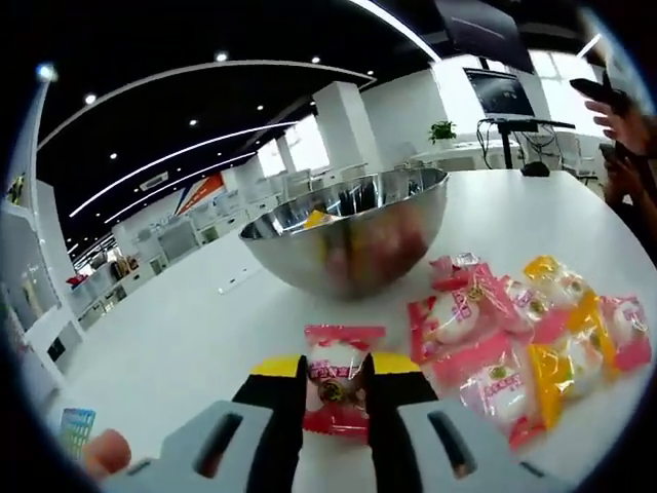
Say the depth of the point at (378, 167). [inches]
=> Approximately 169.0in.
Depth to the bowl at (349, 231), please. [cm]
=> Estimated at 11.3cm.
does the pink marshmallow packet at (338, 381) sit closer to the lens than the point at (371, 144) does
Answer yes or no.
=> Yes.
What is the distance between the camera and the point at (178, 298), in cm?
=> That's 33.8cm.
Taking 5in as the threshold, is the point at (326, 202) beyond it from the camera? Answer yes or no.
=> Yes.
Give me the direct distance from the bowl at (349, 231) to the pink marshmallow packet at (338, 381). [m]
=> 0.077m or so.
